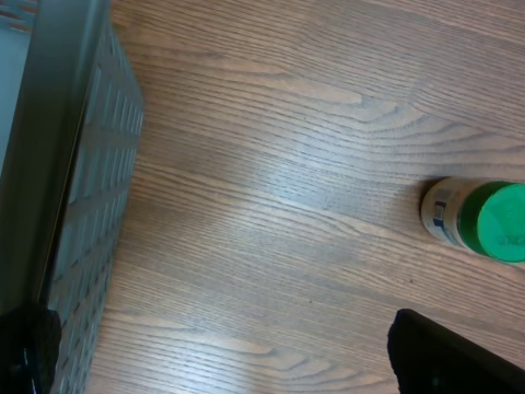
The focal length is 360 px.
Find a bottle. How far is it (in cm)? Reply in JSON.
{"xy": [492, 217], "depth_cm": 28.5}
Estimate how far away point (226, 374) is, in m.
0.396
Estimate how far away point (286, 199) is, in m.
0.371
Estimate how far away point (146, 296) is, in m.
0.384
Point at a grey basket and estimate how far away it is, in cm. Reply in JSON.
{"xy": [18, 204], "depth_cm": 10.1}
